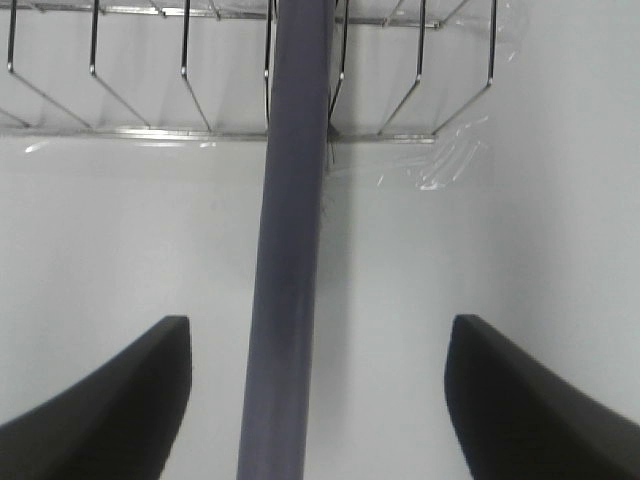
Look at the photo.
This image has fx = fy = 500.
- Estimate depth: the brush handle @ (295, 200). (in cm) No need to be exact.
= 24
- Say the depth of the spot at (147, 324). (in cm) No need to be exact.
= 32
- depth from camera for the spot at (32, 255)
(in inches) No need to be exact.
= 12
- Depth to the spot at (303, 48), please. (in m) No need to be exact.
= 0.25
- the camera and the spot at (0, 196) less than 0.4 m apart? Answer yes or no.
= yes
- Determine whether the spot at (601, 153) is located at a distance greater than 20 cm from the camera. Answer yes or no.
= yes
